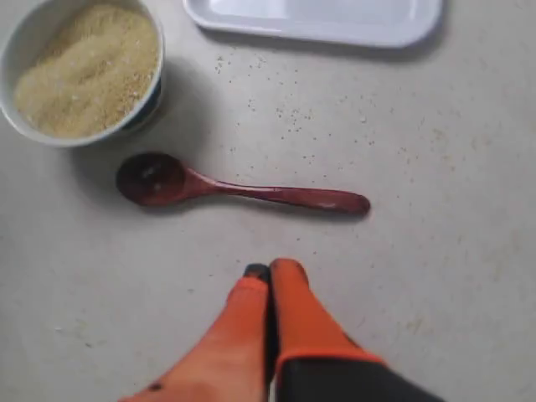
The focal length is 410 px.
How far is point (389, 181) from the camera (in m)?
0.277
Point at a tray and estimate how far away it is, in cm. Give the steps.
Location: (365, 23)
Edges: (197, 23), (435, 23)
Size in the image = 435 - 197 = 238 px
Physical size ~ 17.7 cm
Depth = focal length * physical size / size in the image = 410 * 17.7 / 238 = 30.5 cm
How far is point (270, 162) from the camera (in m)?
0.296
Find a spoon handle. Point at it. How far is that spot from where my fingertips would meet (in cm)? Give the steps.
Where the fingertips would meet: pixel (272, 299), depth ~ 12.0 cm
Spoon handle: pixel (328, 200), depth ~ 27.4 cm
Ahead = object depth - fingertip depth = 27.4 - 12.0 = 15.4 cm
Right of the fingertips ~ 3.9 cm
Down from the fingertips ~ -2.3 cm
Straight-line distance = sqrt(ahead**2 + right**2 + down**2) = sqrt(15.4**2 + 3.9**2 + (-2.3)**2) = 16.1 cm
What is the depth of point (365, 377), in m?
0.064
